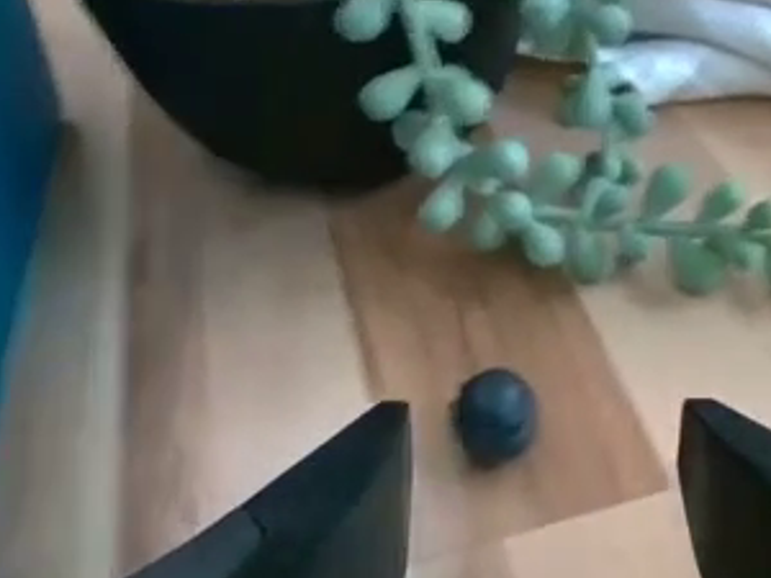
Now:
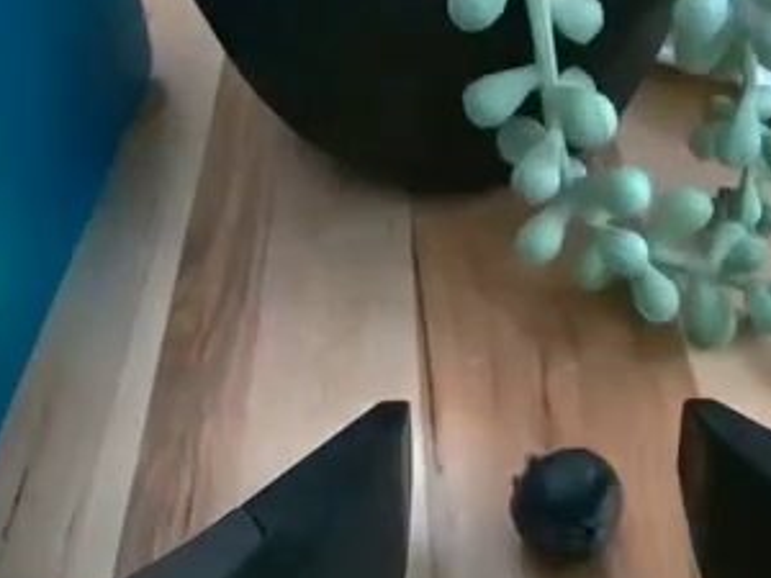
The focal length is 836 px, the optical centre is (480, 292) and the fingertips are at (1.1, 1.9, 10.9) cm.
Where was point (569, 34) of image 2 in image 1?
[442, 36]
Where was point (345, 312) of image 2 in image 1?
[281, 298]
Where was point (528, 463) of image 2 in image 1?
[460, 390]
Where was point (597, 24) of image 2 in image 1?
[466, 25]
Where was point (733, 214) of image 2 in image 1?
[598, 171]
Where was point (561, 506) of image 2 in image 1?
[492, 420]
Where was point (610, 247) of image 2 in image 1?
[500, 209]
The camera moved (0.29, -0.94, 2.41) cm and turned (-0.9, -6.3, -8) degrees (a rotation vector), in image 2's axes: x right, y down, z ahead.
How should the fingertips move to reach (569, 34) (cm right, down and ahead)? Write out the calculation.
Same point in image 1: (442, 36)
Lens distortion: small, but the shift is too small to rely on once the turn is undone
Depth by eye ≈ 11.9 cm
Right of the camera = (x − centre x) × depth / focal length = (569 − 480) × 11.9 / 836 = 1.3 cm
Down from the camera = (y − centre y) × depth / focal length = (34 − 292) × 11.9 / 836 = -3.7 cm
Offset = (right, down, depth) − fingertips = (1.3, -3.7, 11.9) − (1.1, 1.9, 10.9) = (0.2, -5.6, 1.0) cm
If I closed now, would that point be between the fingertips? no
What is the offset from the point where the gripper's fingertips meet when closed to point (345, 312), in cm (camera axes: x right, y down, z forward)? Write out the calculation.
Same point in image 1: (281, 298)
Lens distortion: small
Without the rotation = (281, 298) rotated by (0.9, 6.3, 8) degrees = (378, 264)
Disparity in y = 264 − 312 = -48 px
Pixels from centre = 264 − 292 = -28 px
Depth = (focal length × move down − pixels from centre × move ahead) / disparity = (836 × (-0.94) − (-28) × 2.41) / (-48) = (-785.84 − (-67.48)) / (-48) = -718.36 / (-48) = 15.0 cm
Right of the camera = (x − centre x) × depth / focal length = (345 − 480) × 15.0 / 836 = -2.4 cm
Down from the camera = (y − centre y) × depth / focal length = (312 − 292) × 15.0 / 836 = 0.4 cm
Offset = (right, down, depth) − fingertips = (-2.4, 0.4, 15.0) − (1.1, 1.9, 10.9) = (-3.5, -1.5, 4.1) cm
If I closed now, would that point be between the fingertips? no
